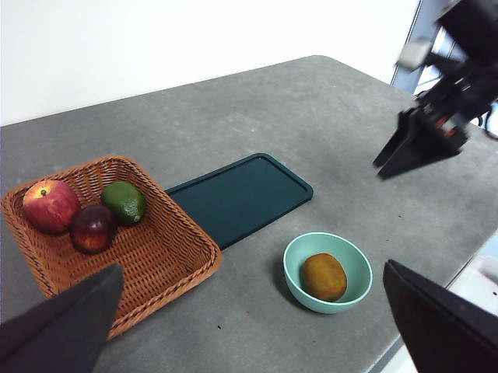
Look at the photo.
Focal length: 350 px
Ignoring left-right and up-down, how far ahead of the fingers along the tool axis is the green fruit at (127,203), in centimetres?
~37.5 cm.
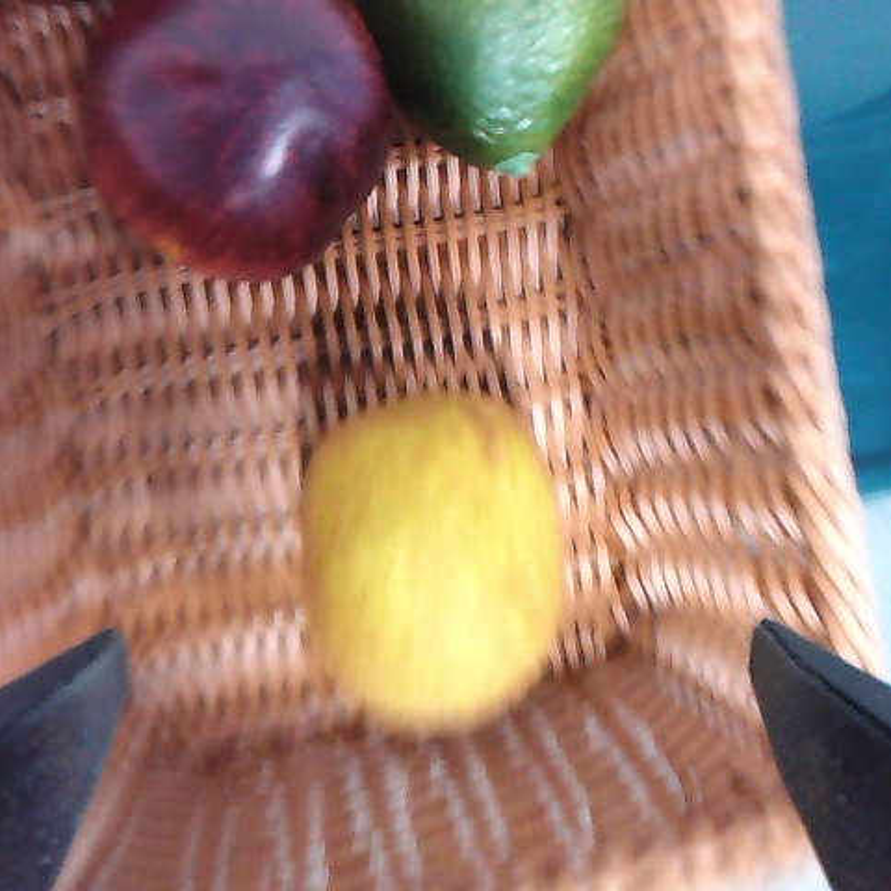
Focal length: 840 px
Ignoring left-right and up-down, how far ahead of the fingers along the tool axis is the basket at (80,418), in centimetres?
~8.7 cm.
